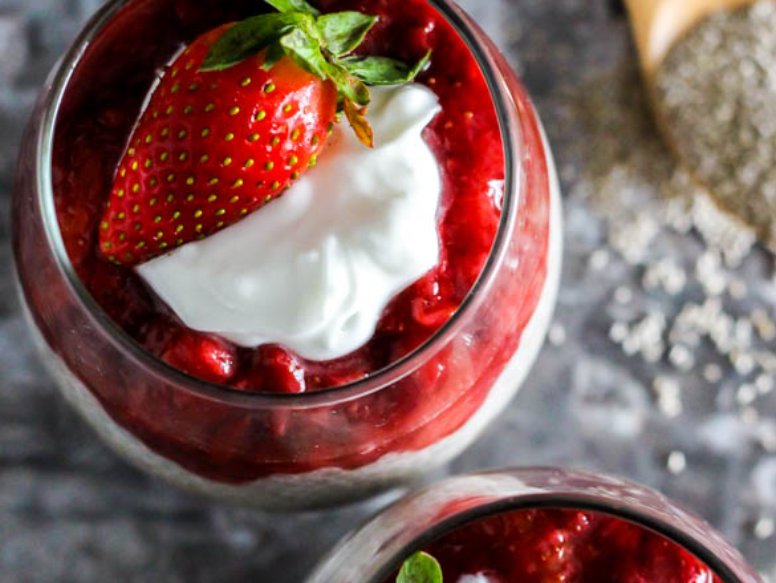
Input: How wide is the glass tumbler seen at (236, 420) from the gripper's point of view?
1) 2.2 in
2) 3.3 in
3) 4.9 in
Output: 2) 3.3 in
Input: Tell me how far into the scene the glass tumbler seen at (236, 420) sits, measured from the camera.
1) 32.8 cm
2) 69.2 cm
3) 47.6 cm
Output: 1) 32.8 cm
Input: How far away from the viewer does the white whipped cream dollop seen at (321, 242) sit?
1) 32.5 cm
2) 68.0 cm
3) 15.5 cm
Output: 1) 32.5 cm
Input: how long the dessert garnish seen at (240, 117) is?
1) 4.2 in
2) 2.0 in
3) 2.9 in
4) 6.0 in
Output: 2) 2.0 in
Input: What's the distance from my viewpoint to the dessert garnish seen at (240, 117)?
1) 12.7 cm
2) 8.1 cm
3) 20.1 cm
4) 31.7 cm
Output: 4) 31.7 cm
